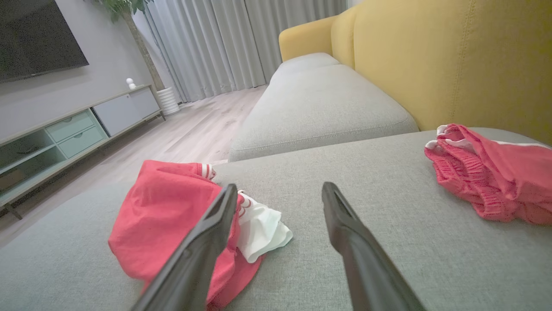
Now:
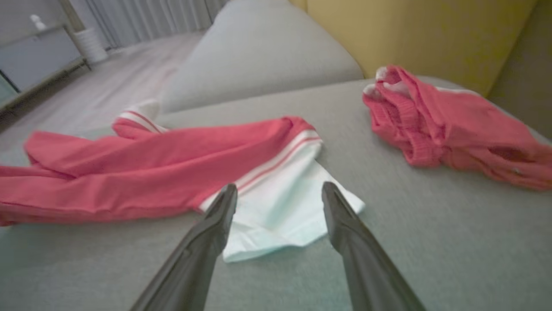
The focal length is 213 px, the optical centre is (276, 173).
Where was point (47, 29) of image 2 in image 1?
[137, 88]
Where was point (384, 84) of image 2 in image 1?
[447, 140]
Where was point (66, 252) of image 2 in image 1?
hidden
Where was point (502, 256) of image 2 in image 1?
out of view
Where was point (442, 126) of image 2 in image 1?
[512, 182]
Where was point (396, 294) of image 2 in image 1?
on the gripper
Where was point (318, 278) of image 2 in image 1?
out of view
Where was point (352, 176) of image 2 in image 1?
[422, 227]
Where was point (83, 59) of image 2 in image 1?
[160, 112]
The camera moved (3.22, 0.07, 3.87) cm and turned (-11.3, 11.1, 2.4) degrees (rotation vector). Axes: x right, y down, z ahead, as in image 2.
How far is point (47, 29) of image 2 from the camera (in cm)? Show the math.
Match in image 1: (137, 88)
Lens distortion: too large to triangulate
Depth ≈ 184.2 cm
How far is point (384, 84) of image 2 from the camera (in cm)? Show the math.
Match in image 1: (447, 140)
Lens distortion: small
With the camera's turn undone = (447, 140) rotated by (11.3, -11.1, -2.4) degrees = (392, 96)
Parallax in y = 96 − 84 = 12 px
Pixels from centre = 96 − 173 = -77 px
Depth = (focal length × move down − pixels from centre × move ahead) / parallax = (213 × 0.07 − (-77) × 3.87) / 12 = (14.91 − (-297.99)) / 12 = 312.9 / 12 = 26.1 cm
